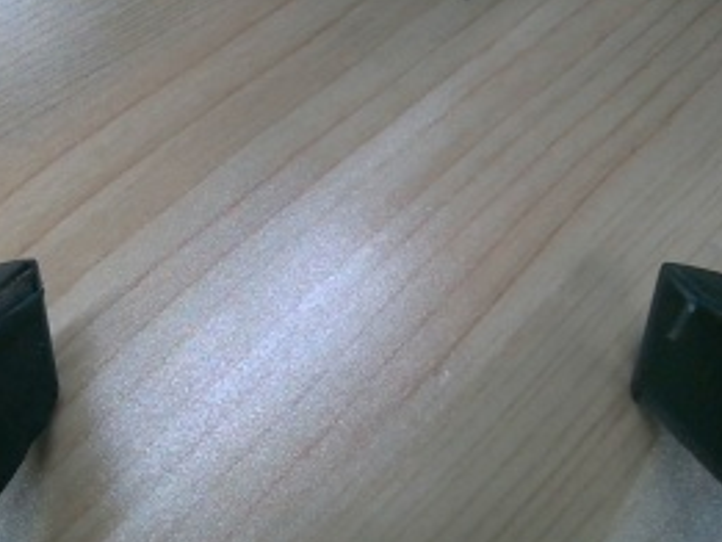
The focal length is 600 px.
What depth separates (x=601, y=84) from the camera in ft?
0.422

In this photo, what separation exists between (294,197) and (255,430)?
0.043 m

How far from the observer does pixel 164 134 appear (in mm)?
114

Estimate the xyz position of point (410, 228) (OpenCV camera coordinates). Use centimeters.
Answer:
(0.9, -0.8, 11.0)

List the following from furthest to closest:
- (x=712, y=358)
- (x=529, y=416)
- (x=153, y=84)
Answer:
(x=153, y=84) > (x=529, y=416) > (x=712, y=358)

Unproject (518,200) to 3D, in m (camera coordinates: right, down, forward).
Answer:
(0.029, -0.013, 0.115)

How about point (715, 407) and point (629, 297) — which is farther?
point (629, 297)

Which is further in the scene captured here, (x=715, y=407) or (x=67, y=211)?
(x=67, y=211)

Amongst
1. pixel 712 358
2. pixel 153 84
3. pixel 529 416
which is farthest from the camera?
pixel 153 84

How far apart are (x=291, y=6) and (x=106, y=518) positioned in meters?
0.107

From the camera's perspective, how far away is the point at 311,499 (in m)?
0.089

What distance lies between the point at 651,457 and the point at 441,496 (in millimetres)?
34

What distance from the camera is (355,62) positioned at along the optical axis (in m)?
0.125

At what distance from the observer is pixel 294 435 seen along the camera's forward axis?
0.093 meters

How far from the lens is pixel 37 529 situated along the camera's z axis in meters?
0.083

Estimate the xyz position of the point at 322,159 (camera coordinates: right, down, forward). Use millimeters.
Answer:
(-8, -21, 115)

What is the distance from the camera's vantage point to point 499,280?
107 millimetres

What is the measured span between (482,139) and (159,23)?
7.2 centimetres

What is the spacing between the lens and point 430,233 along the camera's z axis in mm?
110

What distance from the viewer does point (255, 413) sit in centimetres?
9.4

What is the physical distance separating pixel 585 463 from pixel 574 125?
0.065 m

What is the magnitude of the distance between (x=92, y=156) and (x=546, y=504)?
3.90 inches

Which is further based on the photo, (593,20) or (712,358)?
(593,20)
